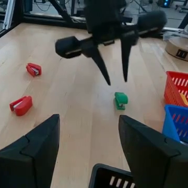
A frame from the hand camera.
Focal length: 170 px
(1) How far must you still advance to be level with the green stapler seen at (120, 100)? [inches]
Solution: 8.0 inches
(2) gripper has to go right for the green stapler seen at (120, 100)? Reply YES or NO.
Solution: YES
